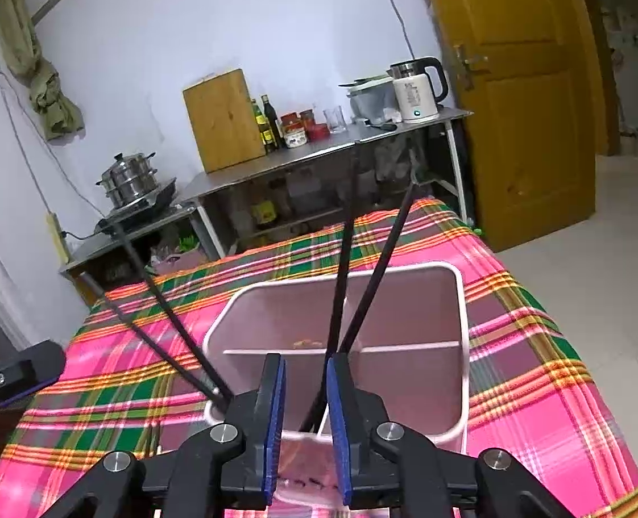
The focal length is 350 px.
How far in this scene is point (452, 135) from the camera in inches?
47.02

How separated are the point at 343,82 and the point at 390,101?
0.297 meters

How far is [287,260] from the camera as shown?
569 mm

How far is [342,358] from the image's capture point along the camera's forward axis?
115 millimetres

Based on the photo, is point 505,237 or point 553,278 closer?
point 553,278

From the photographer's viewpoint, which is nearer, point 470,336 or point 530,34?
point 470,336

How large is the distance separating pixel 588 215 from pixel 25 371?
2164 mm

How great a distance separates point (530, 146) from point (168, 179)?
5.661ft

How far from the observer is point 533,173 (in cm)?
137.7

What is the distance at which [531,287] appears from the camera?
50.13 inches

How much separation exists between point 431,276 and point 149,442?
1.053 feet

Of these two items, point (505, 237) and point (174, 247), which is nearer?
point (174, 247)

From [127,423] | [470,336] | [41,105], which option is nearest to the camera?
[470,336]

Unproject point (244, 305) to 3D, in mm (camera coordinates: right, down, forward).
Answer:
(-50, 31, 234)

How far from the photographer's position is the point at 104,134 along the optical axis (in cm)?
145.7

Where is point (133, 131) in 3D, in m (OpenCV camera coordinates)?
(-0.905, -0.645, 1.480)

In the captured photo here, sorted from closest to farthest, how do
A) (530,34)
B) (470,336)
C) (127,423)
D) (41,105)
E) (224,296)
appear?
(470,336) < (127,423) < (224,296) < (530,34) < (41,105)

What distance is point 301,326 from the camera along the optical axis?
0.238 metres

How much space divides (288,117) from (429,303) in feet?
4.844

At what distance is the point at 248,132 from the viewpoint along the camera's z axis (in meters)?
1.485

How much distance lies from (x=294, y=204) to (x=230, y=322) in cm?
140.5

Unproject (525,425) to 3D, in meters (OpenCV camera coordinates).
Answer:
(0.154, 0.120, 0.205)

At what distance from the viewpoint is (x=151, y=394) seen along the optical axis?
14.31 inches
